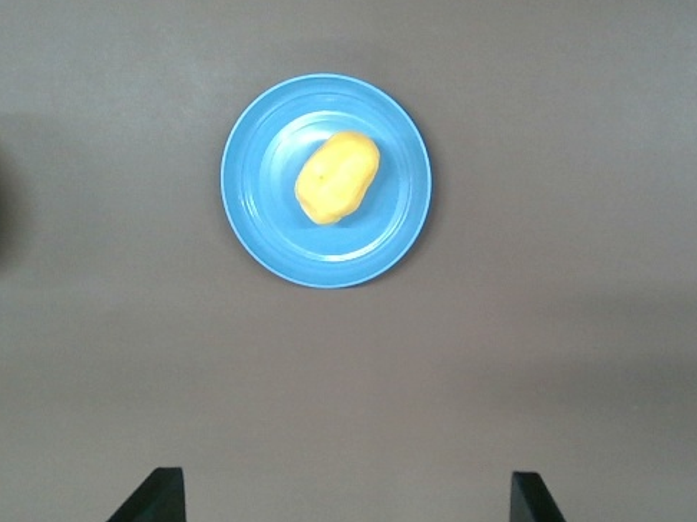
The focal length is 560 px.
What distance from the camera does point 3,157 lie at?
1.935 ft

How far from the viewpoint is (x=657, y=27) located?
1.617 ft

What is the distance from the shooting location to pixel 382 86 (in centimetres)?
53.2

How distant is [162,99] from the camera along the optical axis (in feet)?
1.837

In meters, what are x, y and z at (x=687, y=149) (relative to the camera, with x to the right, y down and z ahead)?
(0.322, -0.106, 0.505)

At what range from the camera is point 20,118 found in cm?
58.1

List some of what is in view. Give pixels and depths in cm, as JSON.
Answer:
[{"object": "potato", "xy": [339, 178], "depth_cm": 49.5}]

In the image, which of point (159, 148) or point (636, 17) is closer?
point (636, 17)

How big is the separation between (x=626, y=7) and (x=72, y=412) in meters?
0.700

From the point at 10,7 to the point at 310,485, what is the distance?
0.569 meters

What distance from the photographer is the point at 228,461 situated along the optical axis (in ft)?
2.022

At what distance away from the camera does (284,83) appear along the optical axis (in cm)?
52.2

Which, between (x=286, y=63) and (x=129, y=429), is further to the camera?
(x=129, y=429)

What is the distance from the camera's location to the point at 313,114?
1.754 feet

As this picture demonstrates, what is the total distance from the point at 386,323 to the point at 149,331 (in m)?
0.252

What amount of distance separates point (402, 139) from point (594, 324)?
0.876 feet

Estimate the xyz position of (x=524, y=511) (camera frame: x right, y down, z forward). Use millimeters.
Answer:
(41, 59, 125)
